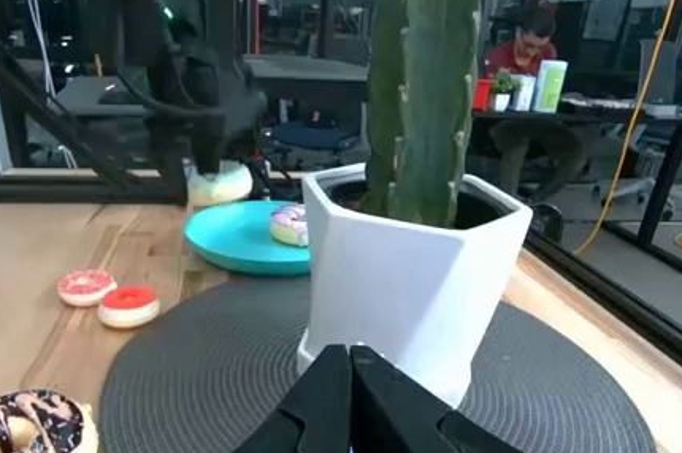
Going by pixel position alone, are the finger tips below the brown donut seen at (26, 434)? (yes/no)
no
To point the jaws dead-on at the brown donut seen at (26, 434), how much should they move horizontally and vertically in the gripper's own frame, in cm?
left by 16.1 cm, down by 12.4 cm
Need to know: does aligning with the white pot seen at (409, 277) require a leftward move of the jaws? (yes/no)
no
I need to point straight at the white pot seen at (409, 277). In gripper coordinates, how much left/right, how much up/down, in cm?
right by 5.1 cm, down by 4.7 cm
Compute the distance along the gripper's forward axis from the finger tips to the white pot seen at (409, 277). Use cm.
about 17.7 cm
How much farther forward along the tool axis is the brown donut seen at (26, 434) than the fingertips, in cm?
about 13.7 cm
